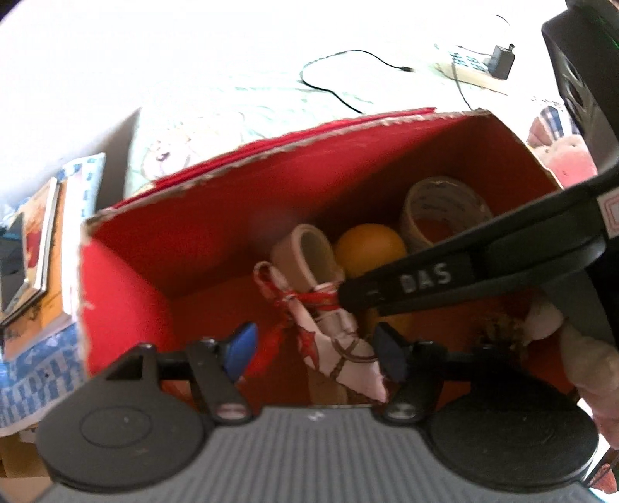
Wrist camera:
Checking: how far is the spot at pixel (428, 63) from my camera right now? No need to be exact.
=> 47 cm.
Give me the depth of the spot at pixel (431, 428). No need to be exact.
=> 5 cm.
Need the closer of the spot at pixel (215, 301) and the spot at pixel (382, 106) to the camera.
=> The spot at pixel (215, 301).
The spot at pixel (428, 257) — depth? No need to be exact.
=> 8 cm.
In this image, which is closer: the spot at pixel (160, 218) or the spot at pixel (314, 21)?
=> The spot at pixel (160, 218).
Estimate how far the spot at pixel (160, 218) lies from the spot at pixel (215, 301) in the physical scene. No need to be exact.
=> 11 cm.
